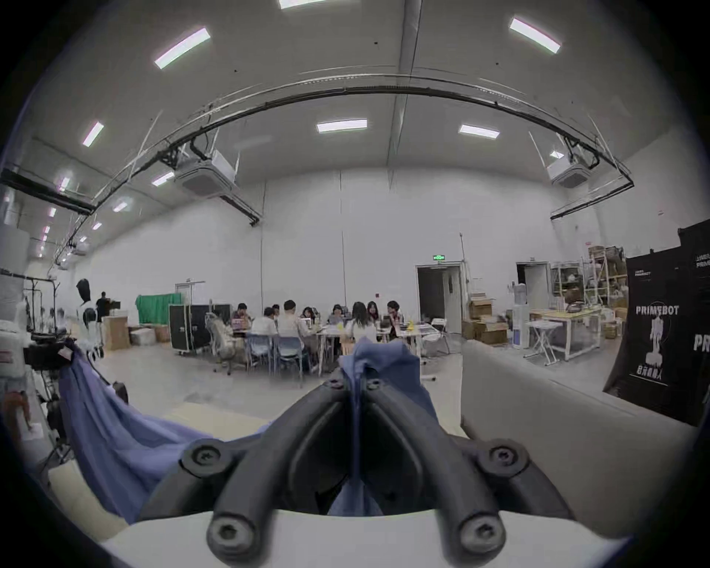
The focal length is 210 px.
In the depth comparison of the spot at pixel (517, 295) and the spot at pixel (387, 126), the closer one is the spot at pixel (517, 295).
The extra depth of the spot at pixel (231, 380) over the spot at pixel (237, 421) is 1.9 m.
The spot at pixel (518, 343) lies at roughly 3.5 m from the camera.
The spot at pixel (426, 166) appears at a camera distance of 6.1 m.
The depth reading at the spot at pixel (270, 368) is 3.3 m.
